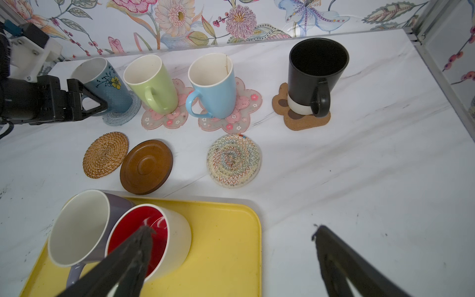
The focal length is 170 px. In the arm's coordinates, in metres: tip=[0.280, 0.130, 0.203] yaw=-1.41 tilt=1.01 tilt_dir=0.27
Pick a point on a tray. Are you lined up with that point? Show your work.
Tray: at (220, 270)
Spot straight below the gripper: (250, 241)
Error right in the picture ≈ -0.047 m
Error up in the picture ≈ -0.034 m
Picture right, in the arm's axes = (cos(yaw), sin(yaw)) = (cos(-1.41), sin(-1.41)) = (0.160, -0.987)
Picture up, in the arm's axes = (-sin(yaw), cos(yaw)) = (0.987, 0.160)
Move = error right × picture right + error up × picture up = -0.047 × (0.160, -0.987) + (-0.034) × (0.987, 0.160) = (-0.041, 0.041) m
Goal = tip + move = (0.280, 0.130) + (-0.041, 0.041) = (0.239, 0.171) m
Distance to move = √((-0.041)² + 0.041²) = 0.058 m
Lined up (within 0.02 m)? 0.058 ≥ 0.02, so no
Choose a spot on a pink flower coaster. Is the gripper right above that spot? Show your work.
Pink flower coaster: at (236, 123)
Spot straight below the gripper: (250, 241)
Error right in the picture ≈ -0.017 m
Error up in the picture ≈ 0.210 m
Picture right, in the arm's axes = (cos(yaw), sin(yaw)) = (cos(-1.41), sin(-1.41)) = (0.160, -0.987)
Picture up, in the arm's axes = (-sin(yaw), cos(yaw)) = (0.987, 0.160)
Move = error right × picture right + error up × picture up = -0.017 × (0.160, -0.987) + 0.210 × (0.987, 0.160) = (0.205, 0.050) m
Goal = tip + move = (0.280, 0.130) + (0.205, 0.050) = (0.485, 0.180) m
Distance to move = √(0.205² + 0.050²) = 0.211 m
Lined up (within 0.02 m)? 0.211 ≥ 0.02, so no
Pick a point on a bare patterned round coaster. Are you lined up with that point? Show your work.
Bare patterned round coaster: at (106, 153)
Spot straight below the gripper: (250, 241)
Error right in the picture ≈ -0.316 m
Error up in the picture ≈ 0.168 m
Picture right, in the arm's axes = (cos(yaw), sin(yaw)) = (cos(-1.41), sin(-1.41)) = (0.160, -0.987)
Picture up, in the arm's axes = (-sin(yaw), cos(yaw)) = (0.987, 0.160)
Move = error right × picture right + error up × picture up = -0.316 × (0.160, -0.987) + 0.168 × (0.987, 0.160) = (0.115, 0.339) m
Goal = tip + move = (0.280, 0.130) + (0.115, 0.339) = (0.395, 0.469) m
Distance to move = √(0.115² + 0.339²) = 0.358 m
Lined up (within 0.02 m)? 0.358 ≥ 0.02, so no
